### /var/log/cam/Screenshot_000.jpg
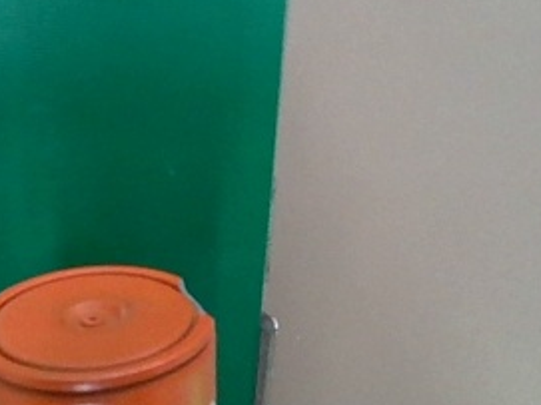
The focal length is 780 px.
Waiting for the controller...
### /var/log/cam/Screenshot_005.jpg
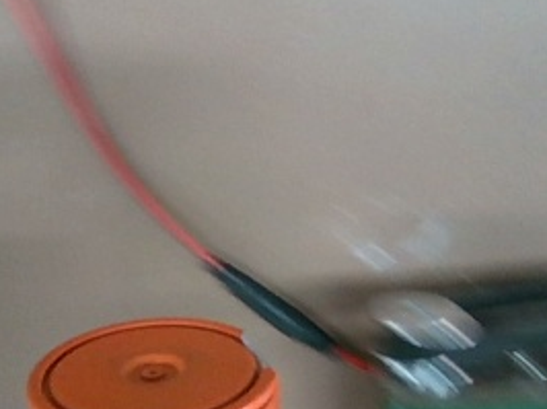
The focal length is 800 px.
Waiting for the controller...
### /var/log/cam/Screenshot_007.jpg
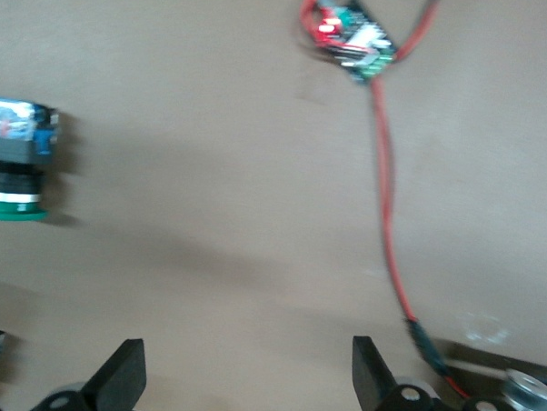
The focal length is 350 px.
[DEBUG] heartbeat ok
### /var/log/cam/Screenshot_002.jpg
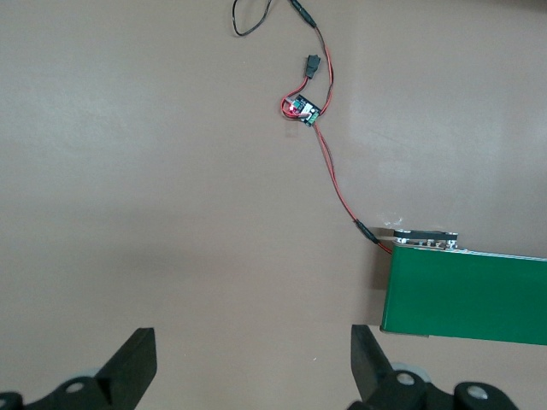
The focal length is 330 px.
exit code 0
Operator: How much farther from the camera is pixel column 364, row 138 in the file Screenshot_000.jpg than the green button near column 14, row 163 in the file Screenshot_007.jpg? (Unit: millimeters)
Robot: 96 mm.
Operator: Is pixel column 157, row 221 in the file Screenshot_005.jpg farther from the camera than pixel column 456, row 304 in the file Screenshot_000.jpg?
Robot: No.
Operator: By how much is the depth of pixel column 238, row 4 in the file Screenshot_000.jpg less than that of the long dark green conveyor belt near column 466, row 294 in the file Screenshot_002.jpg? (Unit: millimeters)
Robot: 336 mm.
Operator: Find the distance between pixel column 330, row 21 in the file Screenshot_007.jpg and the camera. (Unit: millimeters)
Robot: ~237 mm.
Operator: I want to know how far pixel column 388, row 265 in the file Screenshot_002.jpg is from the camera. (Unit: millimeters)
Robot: ~621 mm.
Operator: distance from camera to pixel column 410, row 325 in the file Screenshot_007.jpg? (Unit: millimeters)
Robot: ~285 mm.
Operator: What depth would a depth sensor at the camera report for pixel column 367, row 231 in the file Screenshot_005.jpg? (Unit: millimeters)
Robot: ~307 mm.
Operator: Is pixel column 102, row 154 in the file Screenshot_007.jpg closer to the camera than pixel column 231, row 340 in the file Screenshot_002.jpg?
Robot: Yes.
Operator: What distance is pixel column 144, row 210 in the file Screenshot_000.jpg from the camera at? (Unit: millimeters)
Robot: ~221 mm.
